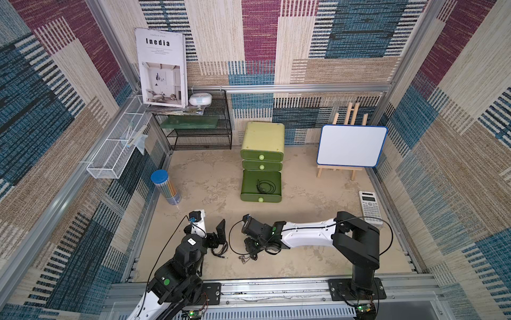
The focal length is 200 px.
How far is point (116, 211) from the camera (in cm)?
80.6
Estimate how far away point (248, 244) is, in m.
0.76
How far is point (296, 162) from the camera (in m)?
1.16
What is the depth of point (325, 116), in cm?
112.2
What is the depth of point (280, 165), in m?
0.98
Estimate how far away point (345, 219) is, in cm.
49.6
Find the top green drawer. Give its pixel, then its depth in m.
(252, 155), 0.923 m
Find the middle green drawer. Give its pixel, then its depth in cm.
(252, 164), 98.3 cm
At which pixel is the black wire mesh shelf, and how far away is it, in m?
(204, 127), 0.955 m
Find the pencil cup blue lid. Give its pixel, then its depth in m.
(160, 178), 0.849 m
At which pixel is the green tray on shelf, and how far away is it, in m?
(188, 123), 0.951 m
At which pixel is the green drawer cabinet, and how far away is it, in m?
(262, 152), 0.925 m
